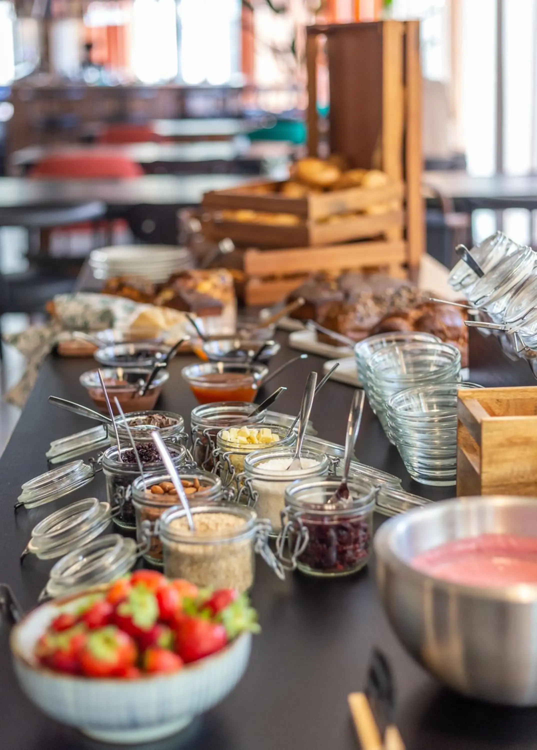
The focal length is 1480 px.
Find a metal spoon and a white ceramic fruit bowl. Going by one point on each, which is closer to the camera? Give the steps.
Metal spoon: pixel (349, 445), depth ~ 142.2 cm
White ceramic fruit bowl: pixel (120, 695), depth ~ 108.7 cm
Compare the depths: 108.7 < 142.2
Answer: white ceramic fruit bowl
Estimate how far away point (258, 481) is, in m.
1.436
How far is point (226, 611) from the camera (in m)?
1.126
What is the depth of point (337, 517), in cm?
134.3
